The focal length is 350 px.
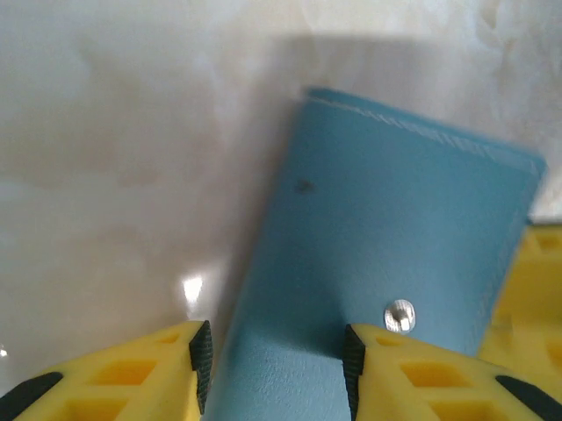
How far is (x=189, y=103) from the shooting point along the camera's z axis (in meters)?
0.08

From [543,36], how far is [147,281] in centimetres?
19.7

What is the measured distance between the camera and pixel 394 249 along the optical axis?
9.3 cm

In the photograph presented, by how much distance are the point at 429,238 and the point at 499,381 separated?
4.0 centimetres

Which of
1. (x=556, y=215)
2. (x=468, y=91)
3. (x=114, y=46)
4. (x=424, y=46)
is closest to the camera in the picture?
(x=114, y=46)

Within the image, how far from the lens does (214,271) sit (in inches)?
3.93

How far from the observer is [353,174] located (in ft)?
0.30

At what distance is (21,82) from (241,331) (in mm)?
78

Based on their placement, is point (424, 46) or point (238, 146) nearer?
point (238, 146)

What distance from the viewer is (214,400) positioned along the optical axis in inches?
4.03

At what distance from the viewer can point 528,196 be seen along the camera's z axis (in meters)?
0.09

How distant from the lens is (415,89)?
122 mm

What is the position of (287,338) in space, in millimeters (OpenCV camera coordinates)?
(4, 36, 98)

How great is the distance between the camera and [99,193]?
7.7 cm

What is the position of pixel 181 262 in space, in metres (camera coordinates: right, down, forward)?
(-0.025, 0.013, 0.093)

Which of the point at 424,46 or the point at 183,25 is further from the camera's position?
the point at 424,46

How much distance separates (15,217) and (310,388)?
87mm

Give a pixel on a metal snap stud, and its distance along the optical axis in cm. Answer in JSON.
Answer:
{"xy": [399, 315], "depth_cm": 9.6}
